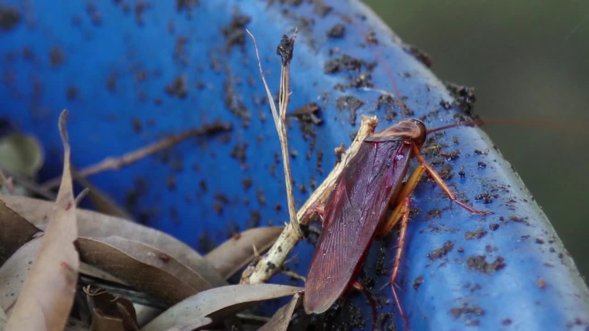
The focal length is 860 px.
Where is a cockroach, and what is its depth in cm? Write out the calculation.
Position in the image: (367, 212)
Opposite edges: (311, 312), (418, 120)
Size in the image = √((418 − 311)² + (312 − 120)²) = 220 px
True size ≈ 3.8 cm
Depth = focal length × true size / size in the image = 860 × 3.8 / 220 = 14.9 cm
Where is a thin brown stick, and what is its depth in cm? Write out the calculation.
Position in the image: (281, 121)
Opposite edges: (283, 38), (298, 234)
Size in the image = √((298 − 283)² + (234 − 38)²) = 197 px
True size ≈ 3.3 cm
Depth = focal length × true size / size in the image = 860 × 3.3 / 197 = 14.4 cm
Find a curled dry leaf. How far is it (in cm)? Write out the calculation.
Position in the image: (142, 268)
Opposite edges: (76, 242), (208, 288)
Size in the image = √((208 − 76)² + (288 − 242)²) = 140 px
True size ≈ 2.5 cm
Depth = focal length × true size / size in the image = 860 × 2.5 / 140 = 15.4 cm
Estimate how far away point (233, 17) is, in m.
0.189
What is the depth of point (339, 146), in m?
0.161
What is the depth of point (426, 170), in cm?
14.6
